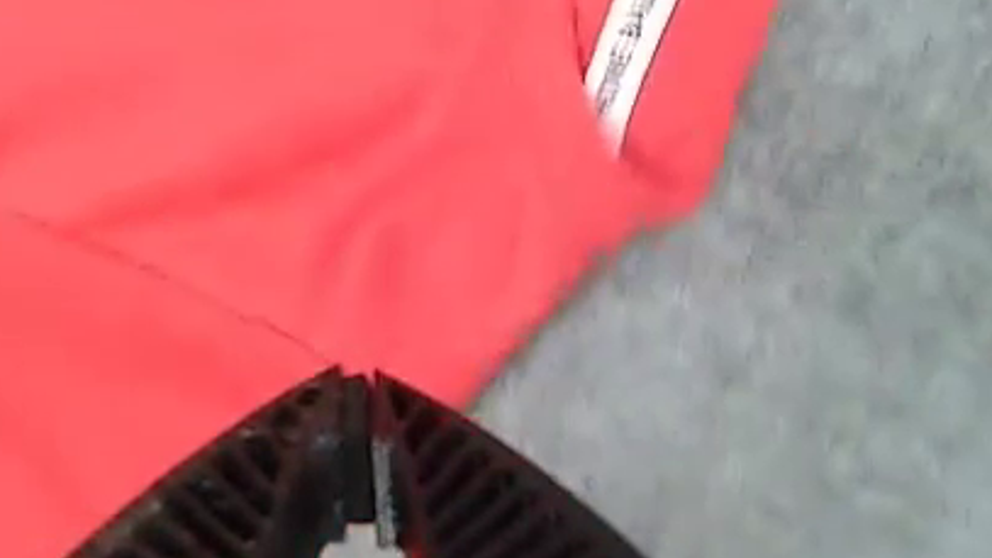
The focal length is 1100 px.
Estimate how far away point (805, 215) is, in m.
0.249
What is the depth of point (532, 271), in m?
0.245
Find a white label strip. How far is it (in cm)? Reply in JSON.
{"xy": [637, 13], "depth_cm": 23.1}
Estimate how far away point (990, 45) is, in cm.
24.3
